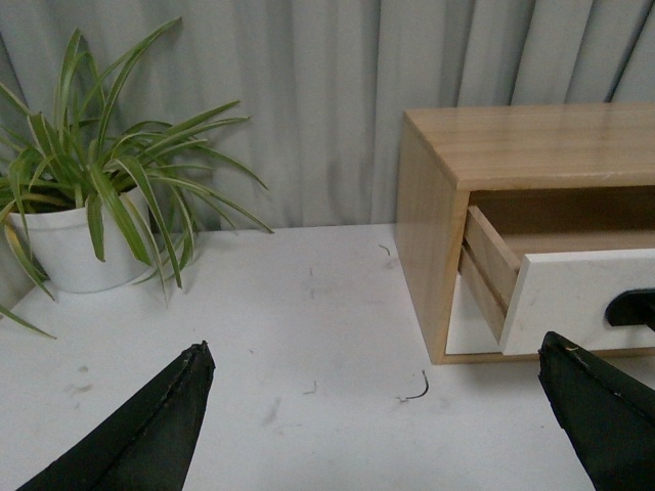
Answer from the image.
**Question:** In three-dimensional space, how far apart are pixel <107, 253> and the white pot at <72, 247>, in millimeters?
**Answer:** About 41 millimeters.

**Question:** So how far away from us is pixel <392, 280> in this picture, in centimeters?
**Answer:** Estimated at 56.2 centimeters.

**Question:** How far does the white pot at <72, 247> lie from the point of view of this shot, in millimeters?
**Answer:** Looks like 502 millimeters.

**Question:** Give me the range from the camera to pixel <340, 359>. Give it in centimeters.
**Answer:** Roughly 44.2 centimeters.

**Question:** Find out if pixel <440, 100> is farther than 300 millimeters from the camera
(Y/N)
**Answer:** Y

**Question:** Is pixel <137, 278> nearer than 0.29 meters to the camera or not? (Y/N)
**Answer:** N

